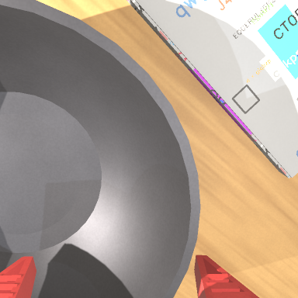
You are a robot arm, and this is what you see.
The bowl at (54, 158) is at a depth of 13.6 cm.
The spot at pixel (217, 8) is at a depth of 12.3 cm.
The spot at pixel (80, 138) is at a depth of 13.5 cm.
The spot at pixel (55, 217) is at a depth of 14.3 cm.
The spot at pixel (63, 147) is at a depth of 13.5 cm.
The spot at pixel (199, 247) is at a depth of 16.2 cm.
